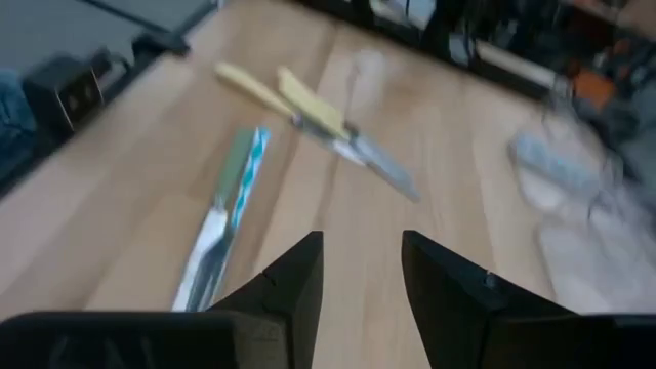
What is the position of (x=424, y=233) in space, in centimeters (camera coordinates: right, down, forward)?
(9.7, 4.9, 33.9)

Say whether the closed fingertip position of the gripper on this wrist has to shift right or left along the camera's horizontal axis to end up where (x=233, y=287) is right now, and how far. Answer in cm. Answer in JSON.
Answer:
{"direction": "left", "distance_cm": 8.2}

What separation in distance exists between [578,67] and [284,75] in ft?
9.72

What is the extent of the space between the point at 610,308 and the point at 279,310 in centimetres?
44.2

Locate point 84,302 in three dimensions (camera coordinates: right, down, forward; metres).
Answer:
(-0.156, 0.075, 0.208)

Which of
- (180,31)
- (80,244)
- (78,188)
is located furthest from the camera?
(180,31)

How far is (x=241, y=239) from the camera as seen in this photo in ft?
0.89

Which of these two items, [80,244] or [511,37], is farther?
[511,37]

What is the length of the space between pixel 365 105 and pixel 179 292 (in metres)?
0.33

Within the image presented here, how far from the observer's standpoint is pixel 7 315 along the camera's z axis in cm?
19.3

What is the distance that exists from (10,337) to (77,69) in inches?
11.87

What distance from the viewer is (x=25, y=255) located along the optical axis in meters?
0.21

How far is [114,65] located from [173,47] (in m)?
0.08

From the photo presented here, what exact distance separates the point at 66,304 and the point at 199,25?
1.248ft

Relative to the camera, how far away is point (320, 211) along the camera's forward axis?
31.4 cm

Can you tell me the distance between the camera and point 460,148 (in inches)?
18.10

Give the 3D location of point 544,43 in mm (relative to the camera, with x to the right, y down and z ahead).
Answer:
(1619, -1068, 2469)

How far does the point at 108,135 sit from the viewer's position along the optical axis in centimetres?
29.1

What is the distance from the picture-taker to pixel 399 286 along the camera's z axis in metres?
0.29

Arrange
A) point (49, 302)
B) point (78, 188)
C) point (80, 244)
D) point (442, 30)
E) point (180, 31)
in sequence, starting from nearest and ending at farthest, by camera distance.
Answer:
1. point (49, 302)
2. point (80, 244)
3. point (78, 188)
4. point (180, 31)
5. point (442, 30)

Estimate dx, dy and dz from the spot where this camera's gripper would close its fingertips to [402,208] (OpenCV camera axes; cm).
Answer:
(6.6, 0.6, 24.2)

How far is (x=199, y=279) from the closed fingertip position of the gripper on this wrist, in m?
0.17

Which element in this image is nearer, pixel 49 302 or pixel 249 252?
pixel 49 302

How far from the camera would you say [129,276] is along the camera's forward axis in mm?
226

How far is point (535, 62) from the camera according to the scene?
8.471 feet

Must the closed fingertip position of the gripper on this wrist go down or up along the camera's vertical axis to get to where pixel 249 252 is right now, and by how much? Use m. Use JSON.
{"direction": "down", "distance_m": 0.035}
